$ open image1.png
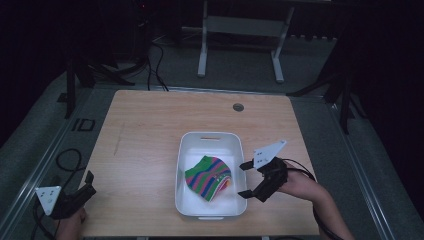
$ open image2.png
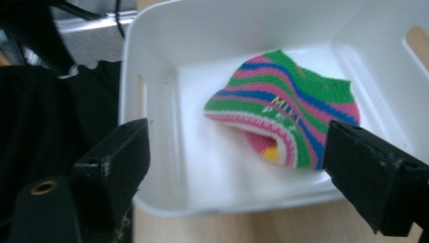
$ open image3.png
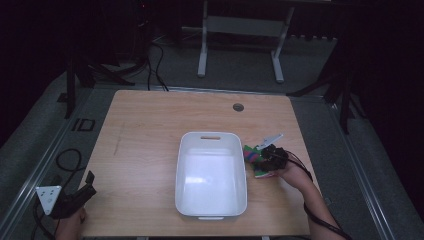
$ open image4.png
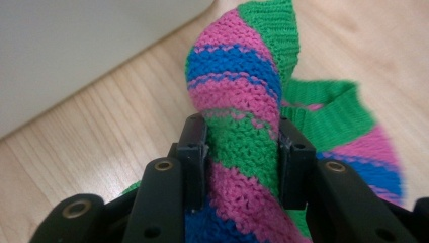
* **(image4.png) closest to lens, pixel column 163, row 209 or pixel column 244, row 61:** Pixel column 163, row 209
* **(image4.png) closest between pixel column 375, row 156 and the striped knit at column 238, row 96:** The striped knit at column 238, row 96
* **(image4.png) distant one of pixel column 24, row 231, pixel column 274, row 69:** Pixel column 24, row 231
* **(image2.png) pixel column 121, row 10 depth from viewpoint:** 112 centimetres
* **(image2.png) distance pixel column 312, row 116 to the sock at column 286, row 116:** 5 centimetres
